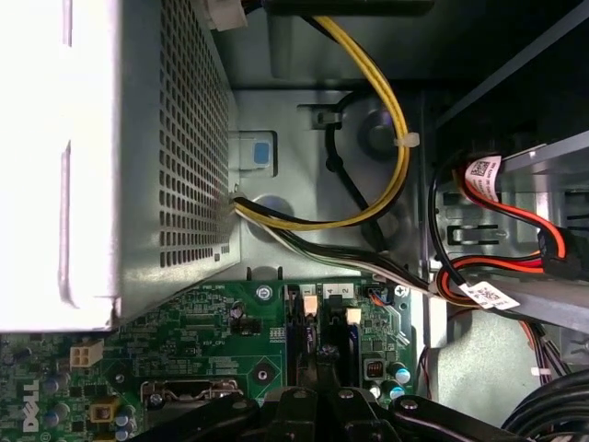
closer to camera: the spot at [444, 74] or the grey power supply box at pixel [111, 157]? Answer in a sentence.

The closer one is the grey power supply box at pixel [111, 157].

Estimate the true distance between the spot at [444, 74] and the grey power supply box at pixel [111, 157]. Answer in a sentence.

My estimate is 183 mm.

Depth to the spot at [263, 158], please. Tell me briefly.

About 209 mm.

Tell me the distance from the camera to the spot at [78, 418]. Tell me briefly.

Depth: 190 mm.

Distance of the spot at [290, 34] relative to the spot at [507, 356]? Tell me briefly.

About 212 mm, straight-line.

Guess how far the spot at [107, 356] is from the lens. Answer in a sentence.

I'd say 192 mm.

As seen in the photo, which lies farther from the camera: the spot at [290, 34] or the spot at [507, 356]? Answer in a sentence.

That would be the spot at [507, 356].

